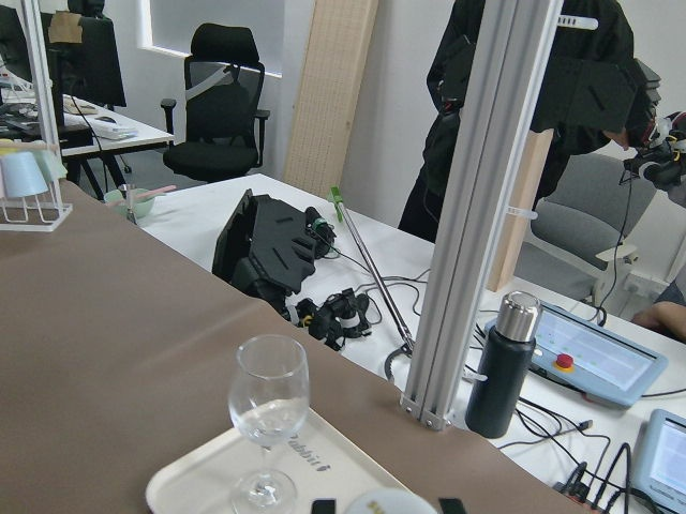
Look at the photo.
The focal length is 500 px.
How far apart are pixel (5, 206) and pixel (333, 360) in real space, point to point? 84.8 centimeters.
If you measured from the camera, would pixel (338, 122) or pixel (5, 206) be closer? Pixel (5, 206).
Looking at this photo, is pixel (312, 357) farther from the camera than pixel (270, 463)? Yes.
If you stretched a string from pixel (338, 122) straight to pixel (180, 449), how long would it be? 236.4 centimeters.
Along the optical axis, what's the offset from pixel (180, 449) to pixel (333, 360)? 17.5 centimeters.
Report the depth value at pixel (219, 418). 64.9 centimeters.
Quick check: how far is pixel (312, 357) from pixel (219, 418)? 18.1 centimeters.
